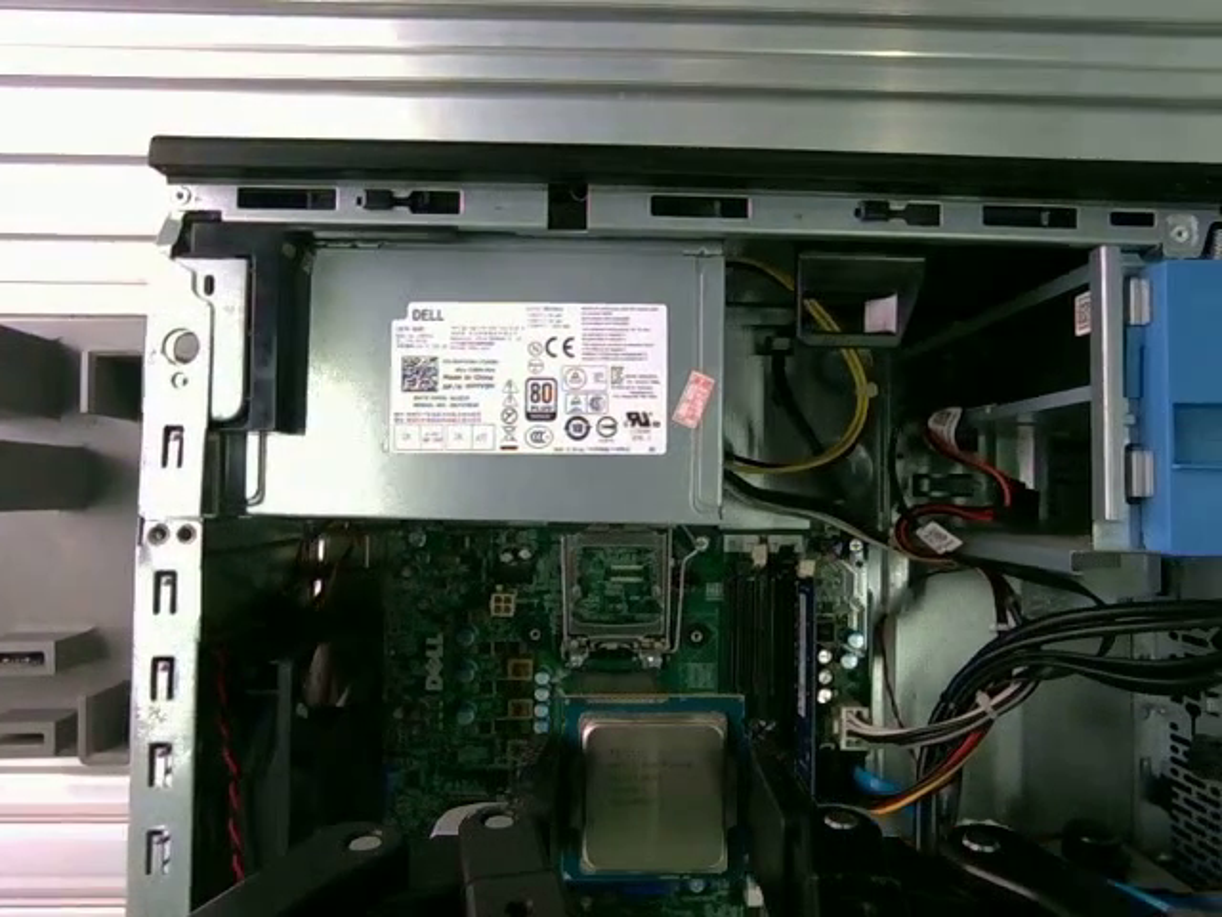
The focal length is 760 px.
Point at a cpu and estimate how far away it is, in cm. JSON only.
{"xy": [653, 784], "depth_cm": 15.0}
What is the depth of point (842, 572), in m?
0.353
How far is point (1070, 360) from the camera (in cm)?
23.3
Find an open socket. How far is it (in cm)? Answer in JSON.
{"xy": [617, 591], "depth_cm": 35.1}
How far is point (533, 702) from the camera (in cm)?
34.7
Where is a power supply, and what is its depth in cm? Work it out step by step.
Position in the image: (518, 383)
Endpoints: (308, 377), (714, 383)
Span in pixels = √((714 - 308)² + (383 - 377)²) = 406 px
True span ≈ 11.4 cm
Distance = focal length · true span / span in pixels = 760 · 11.4 / 406 = 21.3 cm
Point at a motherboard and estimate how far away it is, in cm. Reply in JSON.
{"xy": [459, 669], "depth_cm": 34.4}
